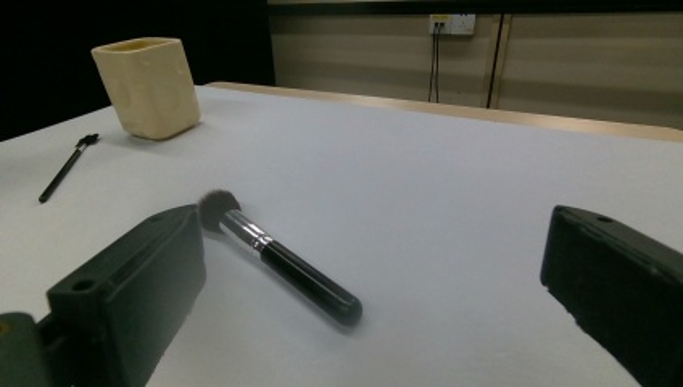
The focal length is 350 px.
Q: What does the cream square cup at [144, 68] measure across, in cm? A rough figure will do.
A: roughly 10 cm
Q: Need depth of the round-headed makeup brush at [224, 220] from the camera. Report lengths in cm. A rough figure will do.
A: The depth is 26 cm.
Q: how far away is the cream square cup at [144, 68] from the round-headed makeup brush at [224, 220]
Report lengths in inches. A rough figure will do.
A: About 10 in.
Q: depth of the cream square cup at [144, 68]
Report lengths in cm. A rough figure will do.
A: I'd estimate 39 cm.
